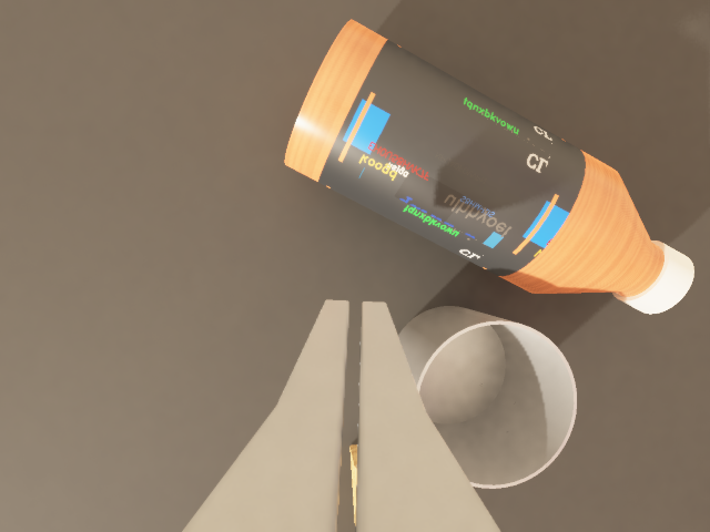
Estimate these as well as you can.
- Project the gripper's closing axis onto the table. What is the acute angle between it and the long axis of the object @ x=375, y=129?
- 24°
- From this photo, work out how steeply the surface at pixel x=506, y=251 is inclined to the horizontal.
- 51°
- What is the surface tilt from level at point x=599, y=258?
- 35°
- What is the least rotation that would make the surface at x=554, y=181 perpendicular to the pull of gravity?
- 9°
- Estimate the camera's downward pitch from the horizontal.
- 84°
